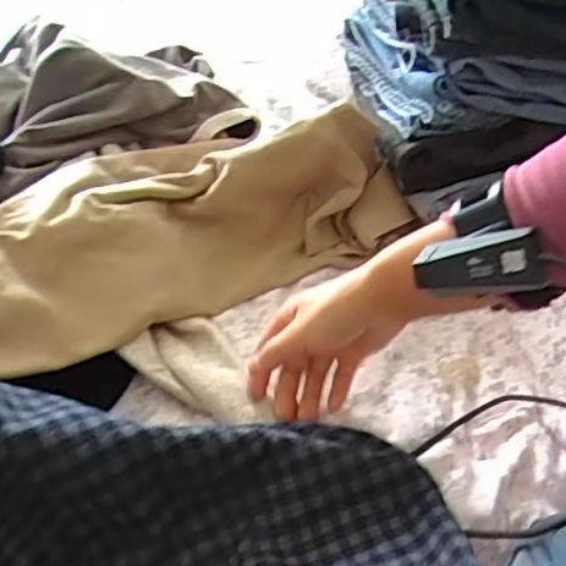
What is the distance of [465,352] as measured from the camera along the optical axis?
0.604 m

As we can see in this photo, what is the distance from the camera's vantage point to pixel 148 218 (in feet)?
2.100

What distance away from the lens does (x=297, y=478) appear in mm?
463

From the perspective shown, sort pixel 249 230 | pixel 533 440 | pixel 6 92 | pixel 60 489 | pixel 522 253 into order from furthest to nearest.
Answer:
pixel 6 92, pixel 249 230, pixel 533 440, pixel 60 489, pixel 522 253

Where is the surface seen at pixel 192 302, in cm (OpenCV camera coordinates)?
(-7.8, 1.7, 62.3)

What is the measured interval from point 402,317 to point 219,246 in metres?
0.248

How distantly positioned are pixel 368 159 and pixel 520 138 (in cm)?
14.2

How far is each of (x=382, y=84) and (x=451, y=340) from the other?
27.8 cm

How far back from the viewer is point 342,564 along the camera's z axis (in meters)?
0.434

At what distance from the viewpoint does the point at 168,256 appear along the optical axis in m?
0.633

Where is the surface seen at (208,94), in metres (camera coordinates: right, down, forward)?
(-0.085, -0.215, 0.819)

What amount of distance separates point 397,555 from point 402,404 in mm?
156

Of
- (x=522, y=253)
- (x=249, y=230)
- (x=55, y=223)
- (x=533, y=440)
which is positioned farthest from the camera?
(x=249, y=230)

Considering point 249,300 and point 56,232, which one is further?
point 249,300

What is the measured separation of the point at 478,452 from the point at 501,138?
299 millimetres

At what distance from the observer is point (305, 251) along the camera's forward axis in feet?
2.375

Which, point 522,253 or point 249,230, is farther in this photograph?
point 249,230

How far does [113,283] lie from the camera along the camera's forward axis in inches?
23.60

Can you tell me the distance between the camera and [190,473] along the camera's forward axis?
1.495 ft

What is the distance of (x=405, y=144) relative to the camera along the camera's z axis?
2.242 feet

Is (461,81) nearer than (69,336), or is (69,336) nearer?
(69,336)

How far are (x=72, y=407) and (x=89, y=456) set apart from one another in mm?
41

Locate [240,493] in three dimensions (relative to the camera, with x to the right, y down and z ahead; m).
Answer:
(-0.028, 0.138, 0.474)
